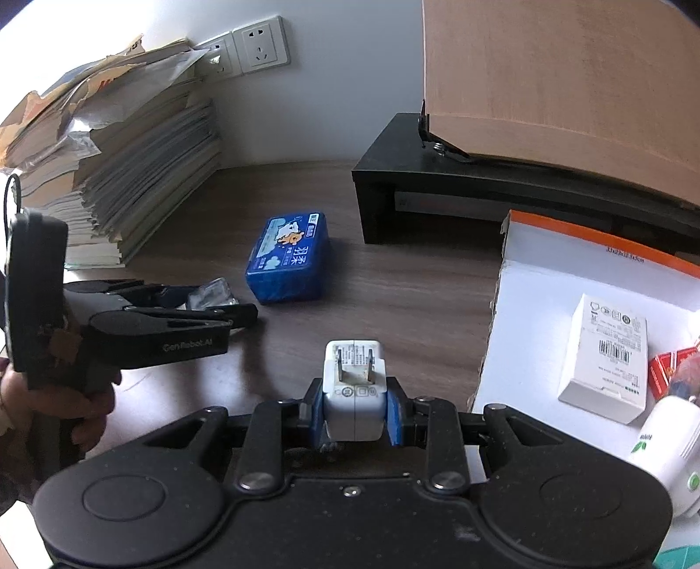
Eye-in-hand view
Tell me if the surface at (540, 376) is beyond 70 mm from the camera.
Yes

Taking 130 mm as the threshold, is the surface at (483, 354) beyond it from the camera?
Yes

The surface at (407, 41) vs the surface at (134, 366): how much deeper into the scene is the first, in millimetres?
194 mm

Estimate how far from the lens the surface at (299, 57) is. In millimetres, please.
390 mm

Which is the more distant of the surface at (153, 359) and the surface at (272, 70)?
The surface at (272, 70)

